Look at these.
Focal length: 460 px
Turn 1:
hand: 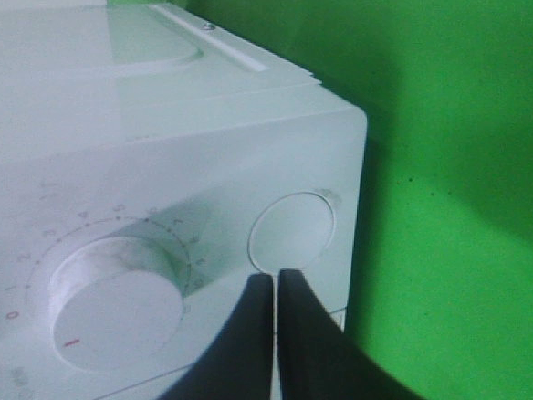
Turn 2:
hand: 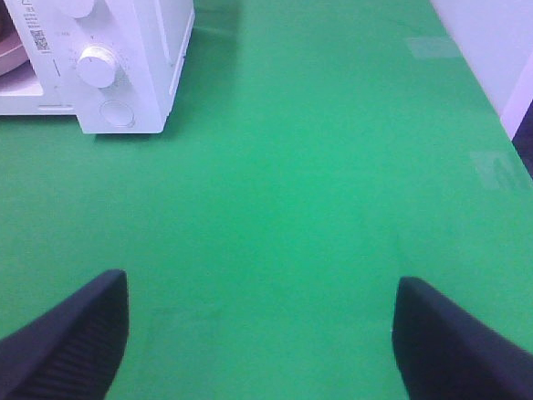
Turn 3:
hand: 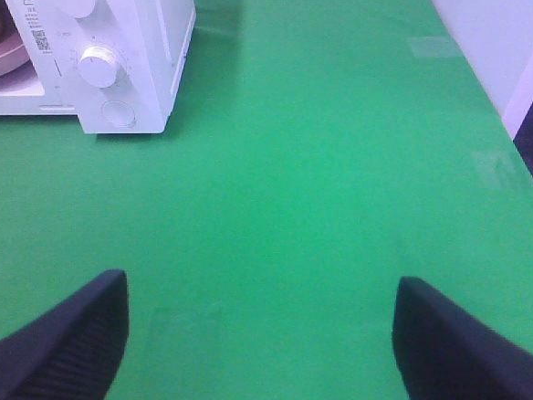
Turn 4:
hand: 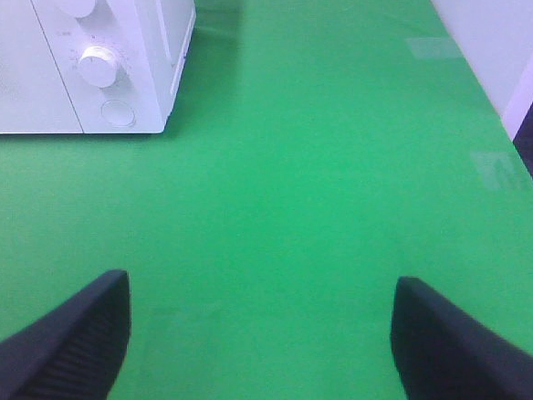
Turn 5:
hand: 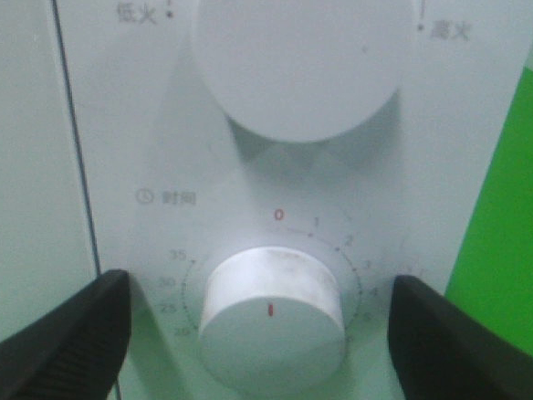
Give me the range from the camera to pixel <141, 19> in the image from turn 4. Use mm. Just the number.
424

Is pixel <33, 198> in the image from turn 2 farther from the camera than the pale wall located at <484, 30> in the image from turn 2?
nope

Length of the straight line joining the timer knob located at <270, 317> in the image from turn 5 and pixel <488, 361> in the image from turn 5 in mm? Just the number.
45

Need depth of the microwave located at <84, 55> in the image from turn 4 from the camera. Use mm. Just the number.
431

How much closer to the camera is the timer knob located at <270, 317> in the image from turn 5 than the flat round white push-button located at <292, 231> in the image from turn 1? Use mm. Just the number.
49

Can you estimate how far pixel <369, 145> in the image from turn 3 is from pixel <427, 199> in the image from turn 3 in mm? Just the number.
95

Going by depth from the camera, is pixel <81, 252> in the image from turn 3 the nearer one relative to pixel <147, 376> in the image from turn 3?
nope

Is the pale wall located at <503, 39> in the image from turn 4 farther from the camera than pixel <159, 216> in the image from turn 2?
yep

